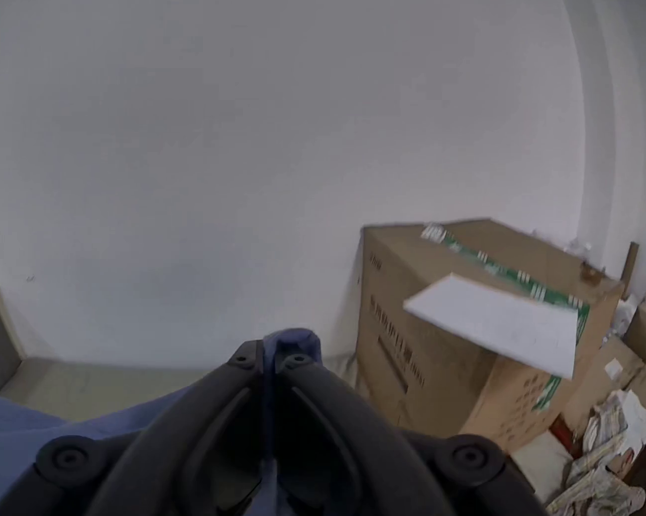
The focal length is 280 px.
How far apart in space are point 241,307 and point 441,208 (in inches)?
30.43

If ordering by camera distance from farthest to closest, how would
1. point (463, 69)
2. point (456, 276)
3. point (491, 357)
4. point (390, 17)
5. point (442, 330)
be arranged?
1. point (463, 69)
2. point (390, 17)
3. point (456, 276)
4. point (442, 330)
5. point (491, 357)

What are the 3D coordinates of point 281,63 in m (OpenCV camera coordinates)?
(-0.095, -0.548, 0.665)

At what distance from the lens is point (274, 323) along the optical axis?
0.965 metres

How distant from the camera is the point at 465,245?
0.768 meters

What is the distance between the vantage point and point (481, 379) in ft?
1.309

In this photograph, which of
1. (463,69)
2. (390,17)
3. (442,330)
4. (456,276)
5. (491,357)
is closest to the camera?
(491,357)

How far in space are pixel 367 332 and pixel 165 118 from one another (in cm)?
92.7

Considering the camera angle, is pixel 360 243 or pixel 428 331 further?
pixel 360 243

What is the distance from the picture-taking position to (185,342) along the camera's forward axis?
91.5 cm

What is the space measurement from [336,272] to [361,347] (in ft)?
0.997

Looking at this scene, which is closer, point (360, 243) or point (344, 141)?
point (344, 141)

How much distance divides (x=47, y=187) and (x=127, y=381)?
76.4 centimetres

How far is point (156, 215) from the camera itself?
0.739m

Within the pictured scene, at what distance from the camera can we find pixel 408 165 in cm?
86.6

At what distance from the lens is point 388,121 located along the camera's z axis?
0.797 meters

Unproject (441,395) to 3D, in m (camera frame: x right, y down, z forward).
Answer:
(0.248, 0.279, 0.510)

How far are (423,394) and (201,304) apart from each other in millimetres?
718

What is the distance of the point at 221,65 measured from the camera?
0.629 meters

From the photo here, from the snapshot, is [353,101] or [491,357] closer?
[491,357]

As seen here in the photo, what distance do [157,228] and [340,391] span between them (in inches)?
33.69

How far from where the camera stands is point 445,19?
69.7 centimetres

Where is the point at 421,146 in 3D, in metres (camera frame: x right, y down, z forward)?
(0.335, -0.351, 0.850)
